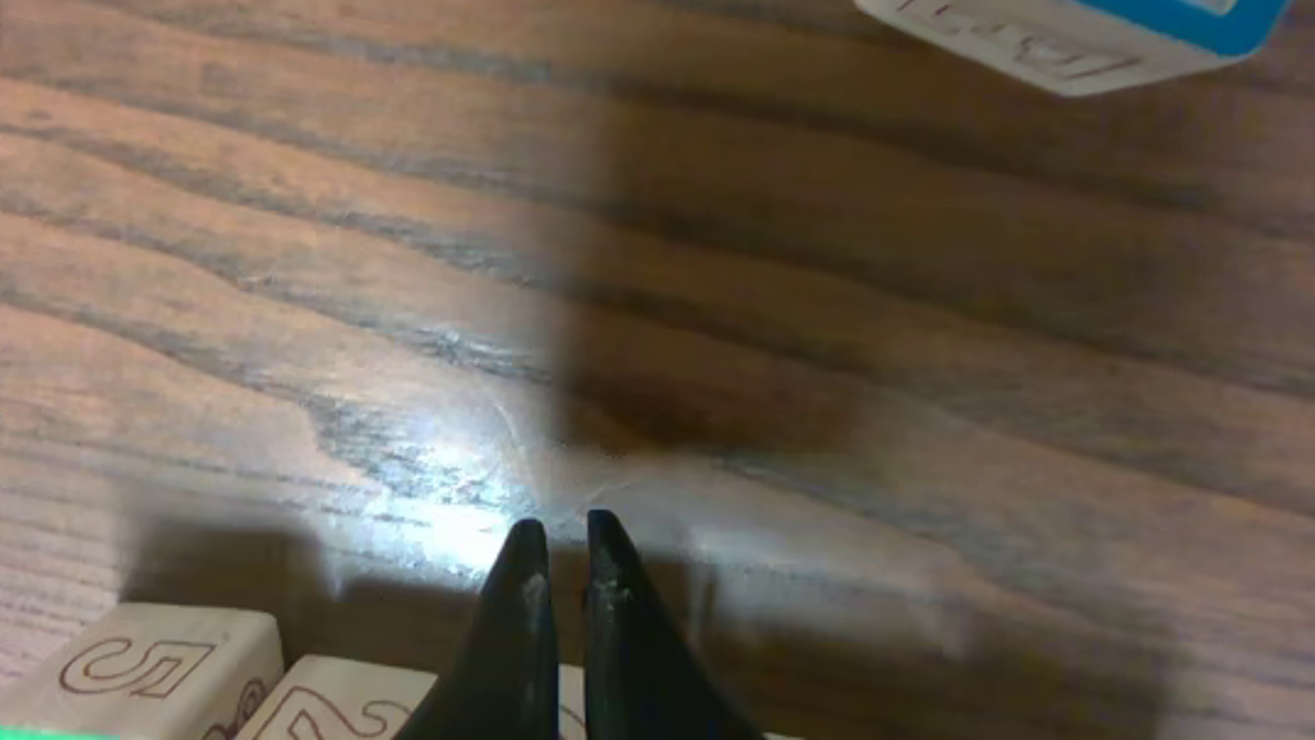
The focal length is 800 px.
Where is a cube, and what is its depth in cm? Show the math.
Pixel: (167, 675)
Edges: (41, 665), (278, 680)
Size in pixels = sqrt((278 - 41)**2 + (680 - 665)**2) = 237 px
True size ~ 3.3 cm
Distance = focal length * true size / size in pixels = 800 * 3.3 / 237 = 11.1 cm
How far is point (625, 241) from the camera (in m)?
0.108
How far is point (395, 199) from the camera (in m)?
0.113
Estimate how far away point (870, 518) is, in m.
0.107
